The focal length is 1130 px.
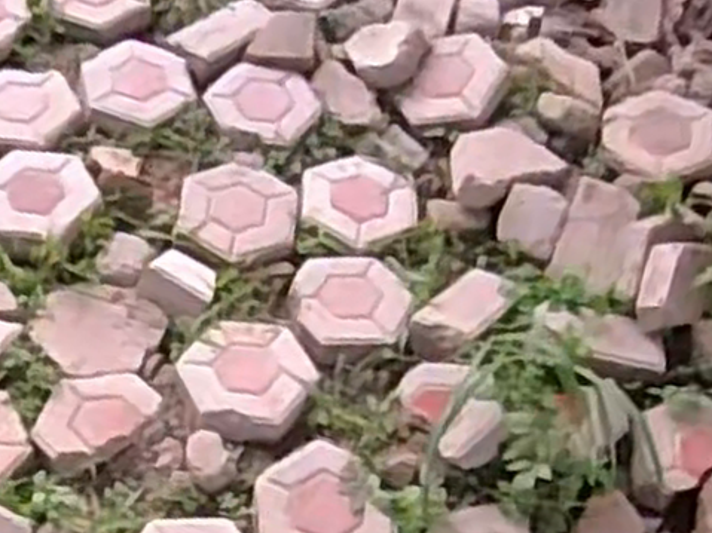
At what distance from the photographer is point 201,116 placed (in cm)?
208.7

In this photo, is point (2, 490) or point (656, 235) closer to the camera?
point (2, 490)

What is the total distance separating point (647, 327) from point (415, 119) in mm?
587

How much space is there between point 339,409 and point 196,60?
797 mm

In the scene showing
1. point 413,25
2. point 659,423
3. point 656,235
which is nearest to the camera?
point 659,423

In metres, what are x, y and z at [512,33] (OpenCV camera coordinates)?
(0.293, -0.442, 2.296)

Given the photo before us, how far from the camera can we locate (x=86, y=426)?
1635 millimetres

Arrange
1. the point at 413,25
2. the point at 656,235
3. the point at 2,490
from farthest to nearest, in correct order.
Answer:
the point at 413,25, the point at 656,235, the point at 2,490

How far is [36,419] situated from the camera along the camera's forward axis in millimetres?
1625

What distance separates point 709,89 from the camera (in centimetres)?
221.1

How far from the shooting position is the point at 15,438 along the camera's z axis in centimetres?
159.2

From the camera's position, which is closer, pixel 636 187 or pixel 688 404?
pixel 688 404

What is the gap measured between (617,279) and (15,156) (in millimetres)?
1028

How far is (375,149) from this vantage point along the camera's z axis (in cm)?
208.9

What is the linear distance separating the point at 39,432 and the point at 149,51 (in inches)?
33.44

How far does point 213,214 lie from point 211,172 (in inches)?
3.92

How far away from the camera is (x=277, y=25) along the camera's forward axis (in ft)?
7.307

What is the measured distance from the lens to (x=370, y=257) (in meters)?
1.921

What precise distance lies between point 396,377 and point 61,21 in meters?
0.987

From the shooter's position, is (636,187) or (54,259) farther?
(636,187)

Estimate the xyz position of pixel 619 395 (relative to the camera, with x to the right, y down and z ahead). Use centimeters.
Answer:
(39.2, 19.8, 174.8)

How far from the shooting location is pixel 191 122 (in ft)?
6.792

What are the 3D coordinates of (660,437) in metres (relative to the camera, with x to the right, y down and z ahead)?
(0.463, 0.266, 1.779)
